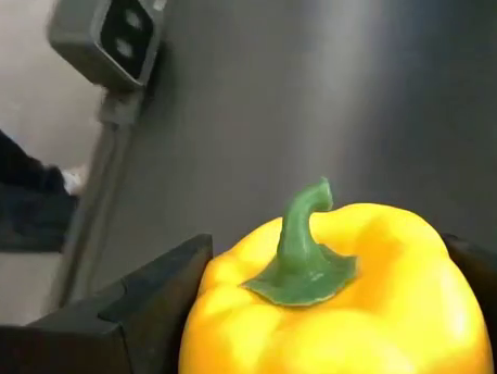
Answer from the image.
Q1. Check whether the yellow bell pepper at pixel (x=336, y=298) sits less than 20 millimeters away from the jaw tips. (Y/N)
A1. N

